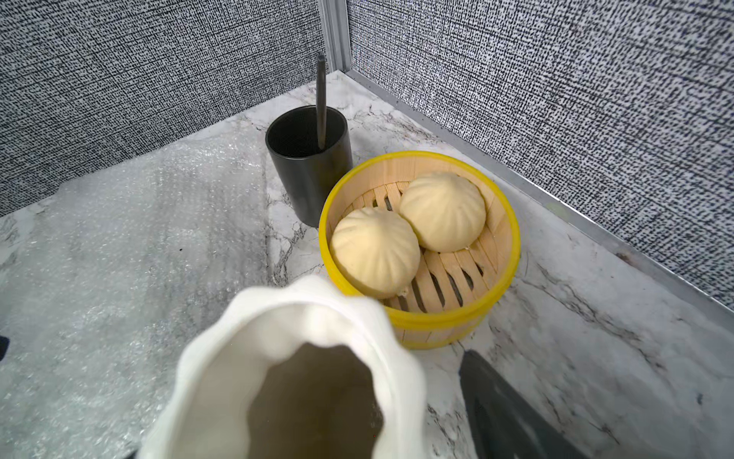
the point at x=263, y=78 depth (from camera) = 515mm
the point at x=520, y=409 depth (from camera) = 67mm
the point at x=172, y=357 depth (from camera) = 234mm
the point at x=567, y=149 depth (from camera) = 283mm
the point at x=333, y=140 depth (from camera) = 264mm
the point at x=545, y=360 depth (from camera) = 203mm
